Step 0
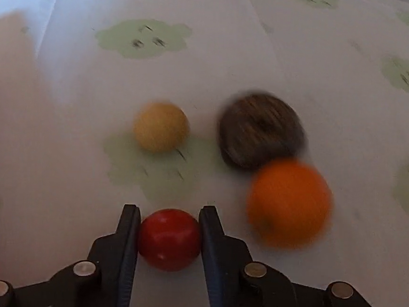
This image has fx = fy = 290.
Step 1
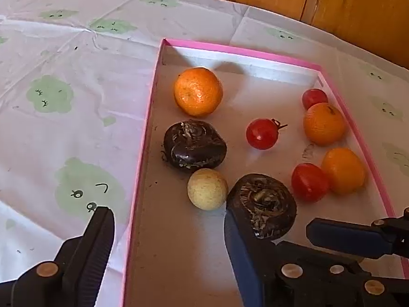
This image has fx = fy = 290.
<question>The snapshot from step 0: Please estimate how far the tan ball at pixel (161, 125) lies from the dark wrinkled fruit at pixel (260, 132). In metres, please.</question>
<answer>0.048 m</answer>
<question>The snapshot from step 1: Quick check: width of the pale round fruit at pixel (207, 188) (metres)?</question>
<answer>0.027 m</answer>
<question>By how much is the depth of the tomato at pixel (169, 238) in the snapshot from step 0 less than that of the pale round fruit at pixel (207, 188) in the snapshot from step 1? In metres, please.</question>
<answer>0.078 m</answer>
